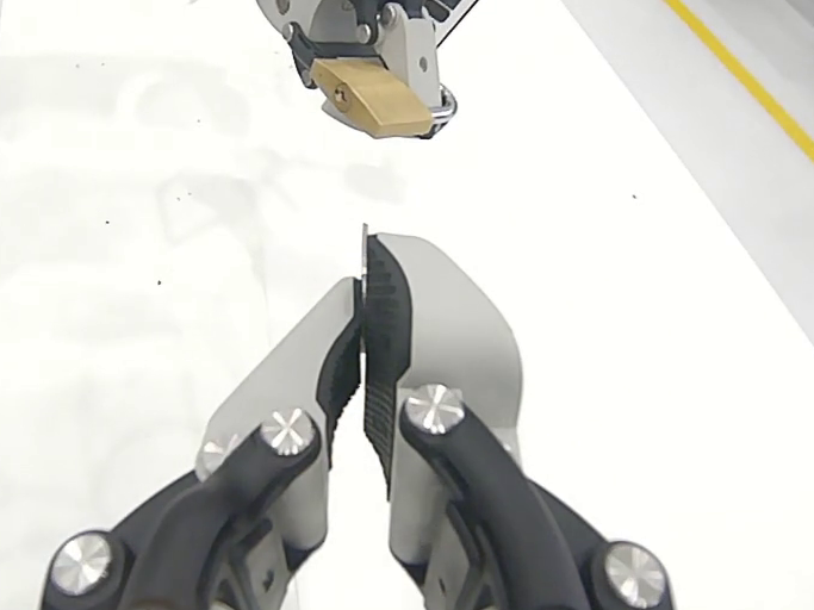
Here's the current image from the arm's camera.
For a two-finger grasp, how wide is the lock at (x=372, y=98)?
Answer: about 2.9 cm
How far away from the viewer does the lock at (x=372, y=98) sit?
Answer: about 22.5 cm
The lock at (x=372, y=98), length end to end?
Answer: about 5.4 cm
